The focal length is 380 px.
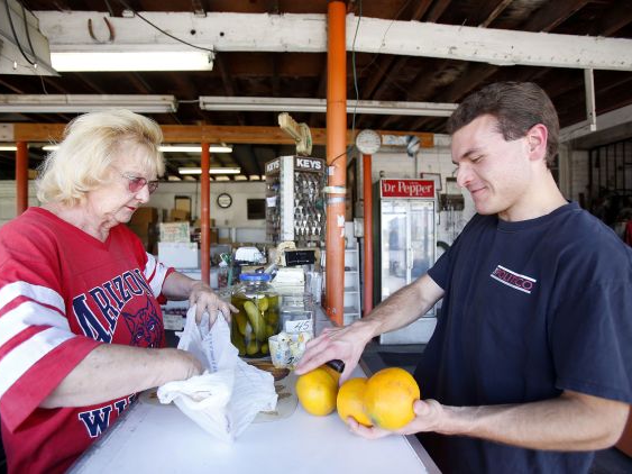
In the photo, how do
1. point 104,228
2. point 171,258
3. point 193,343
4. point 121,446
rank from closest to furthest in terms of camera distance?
1. point 121,446
2. point 193,343
3. point 104,228
4. point 171,258

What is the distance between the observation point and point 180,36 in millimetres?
3469

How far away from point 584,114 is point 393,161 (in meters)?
3.24

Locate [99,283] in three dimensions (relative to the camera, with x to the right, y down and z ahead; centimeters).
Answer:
(-71, 15, 127)

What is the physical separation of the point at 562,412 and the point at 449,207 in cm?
721

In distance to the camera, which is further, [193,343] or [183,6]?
[183,6]

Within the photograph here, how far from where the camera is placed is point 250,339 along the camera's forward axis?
5.35ft

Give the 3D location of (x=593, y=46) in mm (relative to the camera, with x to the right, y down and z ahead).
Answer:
(2743, -1882, 3807)

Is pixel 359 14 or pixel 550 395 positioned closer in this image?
pixel 550 395

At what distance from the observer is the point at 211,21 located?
3.48 meters

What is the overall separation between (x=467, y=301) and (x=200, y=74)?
190 inches

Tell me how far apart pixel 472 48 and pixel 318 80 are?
2174mm

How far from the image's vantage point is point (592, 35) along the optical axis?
12.5ft

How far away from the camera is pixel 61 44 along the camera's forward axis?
3465 millimetres

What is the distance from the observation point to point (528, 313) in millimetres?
1060

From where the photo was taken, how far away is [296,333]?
1533mm

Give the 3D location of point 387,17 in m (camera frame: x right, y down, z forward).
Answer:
(0.68, -2.07, 3.62)

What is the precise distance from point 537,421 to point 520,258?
0.47 metres

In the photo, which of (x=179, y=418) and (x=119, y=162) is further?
(x=119, y=162)

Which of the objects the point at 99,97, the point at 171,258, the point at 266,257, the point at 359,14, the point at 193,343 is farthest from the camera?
the point at 171,258

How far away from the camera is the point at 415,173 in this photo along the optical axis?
26.0 feet

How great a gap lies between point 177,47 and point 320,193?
187cm

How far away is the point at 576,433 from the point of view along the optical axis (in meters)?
0.83
